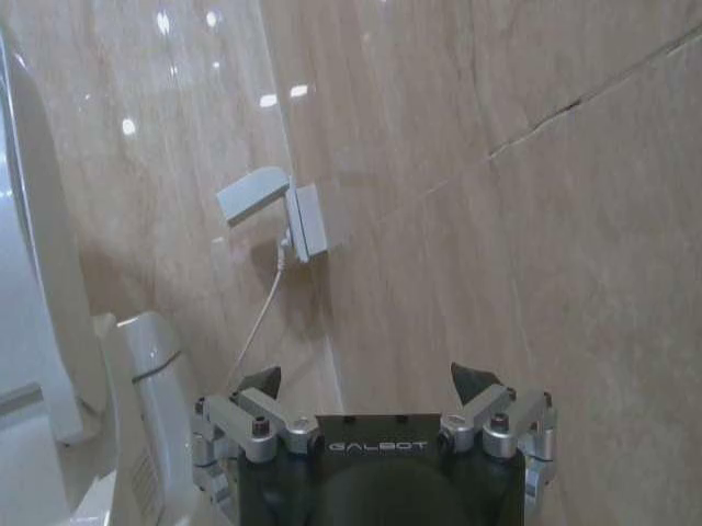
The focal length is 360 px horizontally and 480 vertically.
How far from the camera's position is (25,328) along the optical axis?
26.6 cm

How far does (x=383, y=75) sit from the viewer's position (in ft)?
1.076

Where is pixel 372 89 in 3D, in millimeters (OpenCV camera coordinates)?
(21, -134, 353)

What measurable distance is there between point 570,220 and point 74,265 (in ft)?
1.294

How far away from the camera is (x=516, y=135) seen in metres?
0.205

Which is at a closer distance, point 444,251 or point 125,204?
point 444,251

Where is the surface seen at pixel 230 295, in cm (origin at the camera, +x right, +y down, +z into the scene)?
(-22.3, 3.5, 66.5)

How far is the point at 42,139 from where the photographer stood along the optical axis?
32.3 centimetres

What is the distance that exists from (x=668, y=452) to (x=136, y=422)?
0.449 meters

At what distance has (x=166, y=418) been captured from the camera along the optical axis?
450mm

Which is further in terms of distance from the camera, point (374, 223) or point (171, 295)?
point (171, 295)

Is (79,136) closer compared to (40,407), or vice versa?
(40,407)

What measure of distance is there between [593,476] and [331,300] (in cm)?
46.7

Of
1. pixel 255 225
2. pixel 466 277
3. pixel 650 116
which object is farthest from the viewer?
pixel 255 225

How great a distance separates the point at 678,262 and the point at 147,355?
0.512 m

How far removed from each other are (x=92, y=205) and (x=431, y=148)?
601mm

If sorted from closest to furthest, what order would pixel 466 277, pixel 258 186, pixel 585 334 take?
pixel 585 334 → pixel 466 277 → pixel 258 186

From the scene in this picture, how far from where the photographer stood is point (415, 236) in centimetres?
33.0

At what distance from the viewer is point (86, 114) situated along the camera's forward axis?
2.032 ft

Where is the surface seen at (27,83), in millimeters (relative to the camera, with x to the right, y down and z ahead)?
(-295, -128, 327)

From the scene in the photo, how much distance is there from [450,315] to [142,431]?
35.0 cm

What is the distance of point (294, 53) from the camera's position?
0.572m

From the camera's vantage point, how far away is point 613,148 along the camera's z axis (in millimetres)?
157
